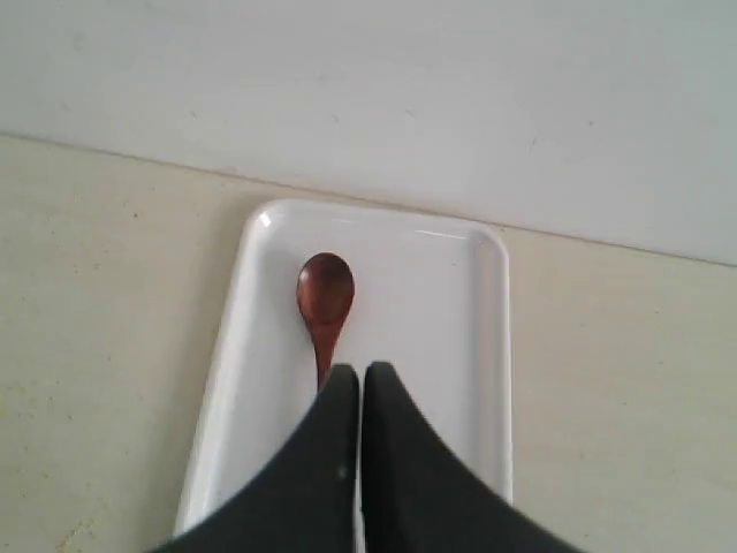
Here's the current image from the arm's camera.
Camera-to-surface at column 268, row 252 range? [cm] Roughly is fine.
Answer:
40 cm from the camera.
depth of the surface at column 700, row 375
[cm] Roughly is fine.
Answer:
Roughly 39 cm.
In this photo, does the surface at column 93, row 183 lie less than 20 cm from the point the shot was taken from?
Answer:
nope
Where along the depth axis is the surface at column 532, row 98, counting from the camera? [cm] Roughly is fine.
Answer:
Somewhere near 31 cm.
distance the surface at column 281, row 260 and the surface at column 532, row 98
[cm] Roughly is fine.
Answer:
It's about 20 cm.
